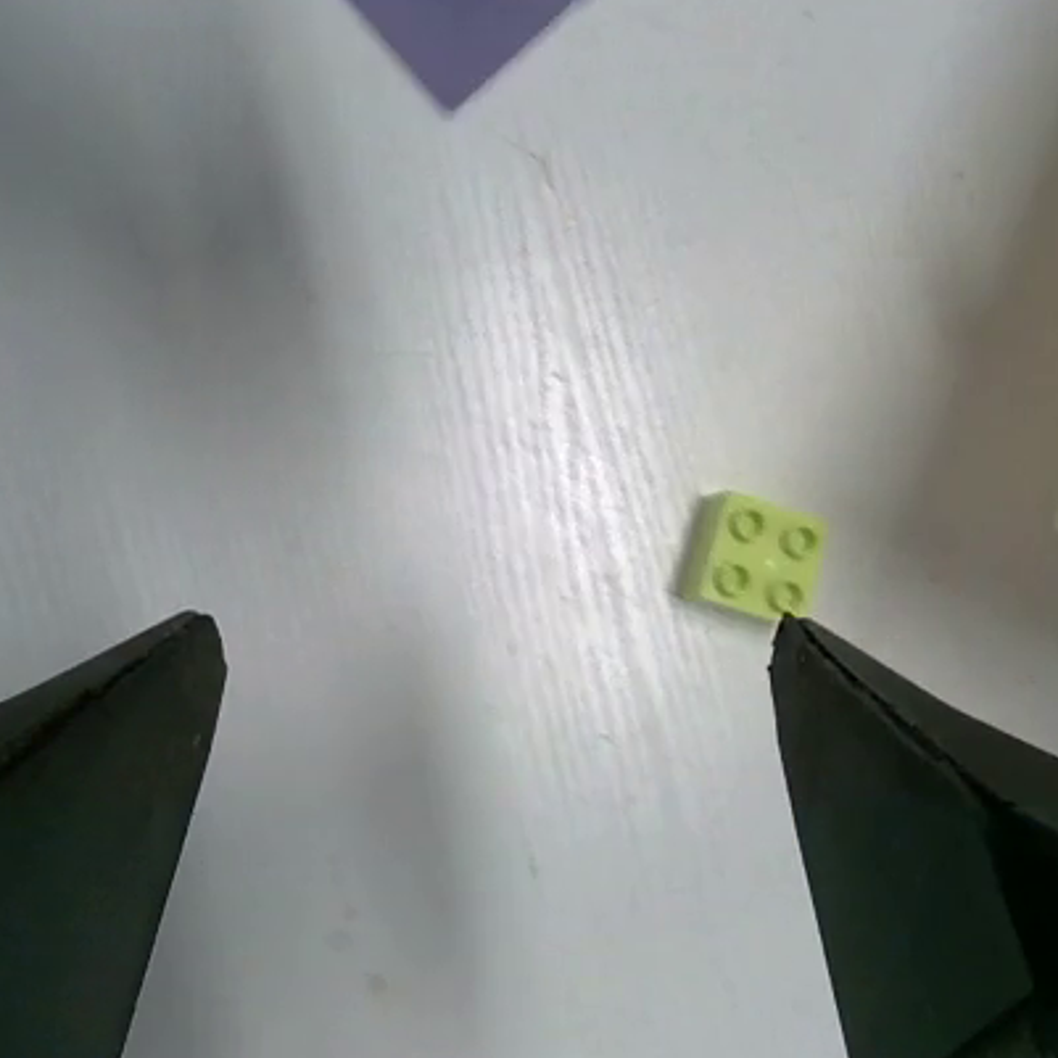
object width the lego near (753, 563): 3.6 cm
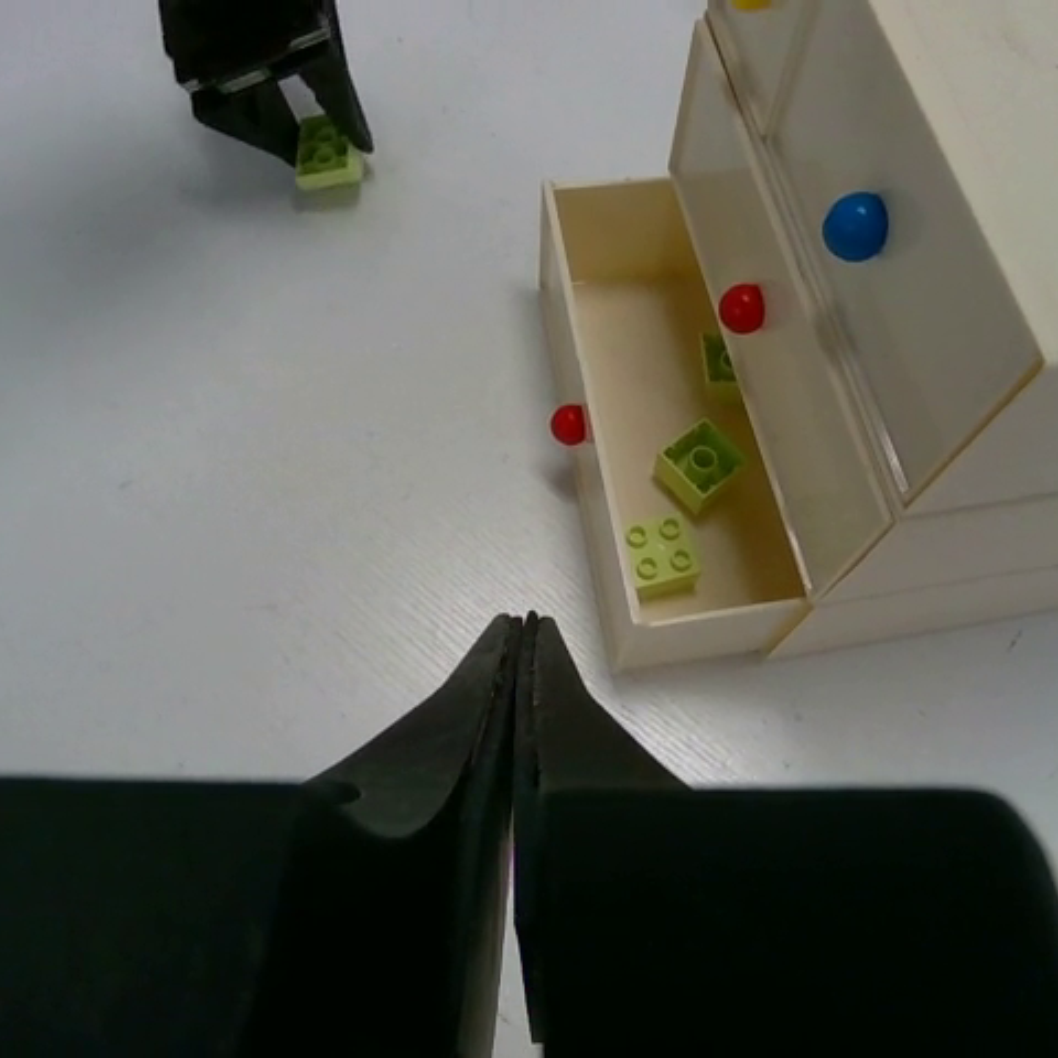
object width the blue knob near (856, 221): 1.7 cm
